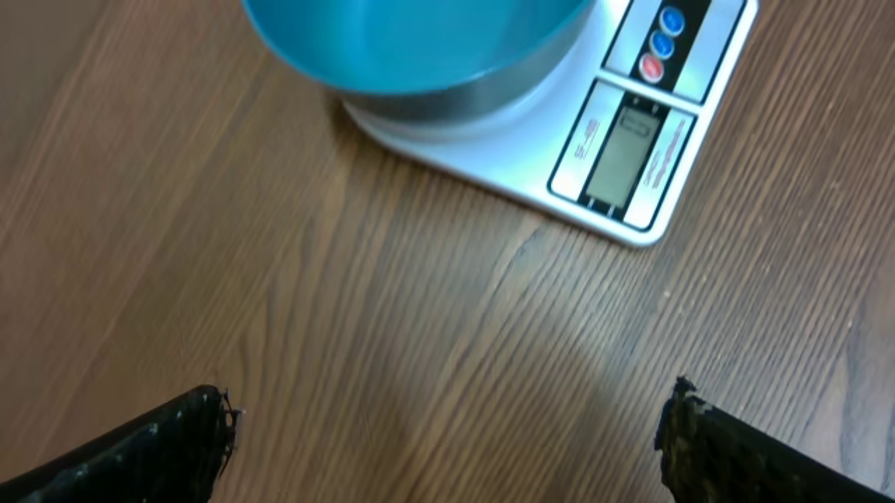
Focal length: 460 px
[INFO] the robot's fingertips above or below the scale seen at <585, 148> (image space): below
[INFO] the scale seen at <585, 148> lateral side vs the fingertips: right
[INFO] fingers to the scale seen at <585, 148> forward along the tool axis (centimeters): 16
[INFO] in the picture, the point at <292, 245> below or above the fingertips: above
